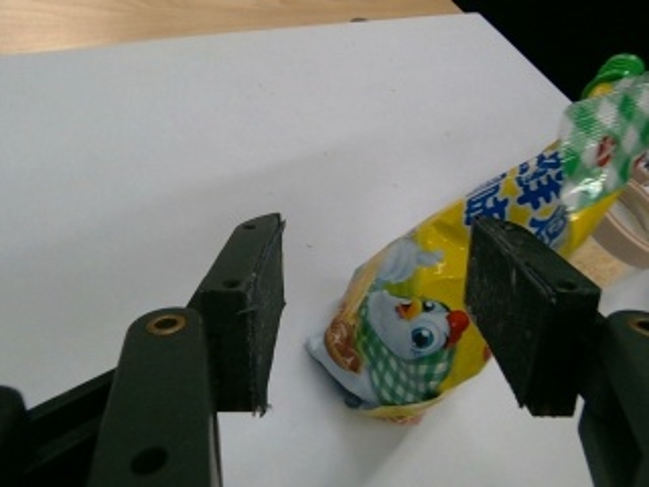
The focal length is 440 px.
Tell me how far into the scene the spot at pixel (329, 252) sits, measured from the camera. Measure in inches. Approximately 11.7 in.
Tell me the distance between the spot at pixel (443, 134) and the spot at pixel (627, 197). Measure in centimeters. It comes to 16.8 cm.
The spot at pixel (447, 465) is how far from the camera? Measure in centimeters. I'd say 24.6 cm.
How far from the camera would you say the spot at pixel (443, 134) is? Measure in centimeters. Looks like 43.0 cm.
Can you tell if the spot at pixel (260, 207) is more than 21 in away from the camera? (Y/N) N.
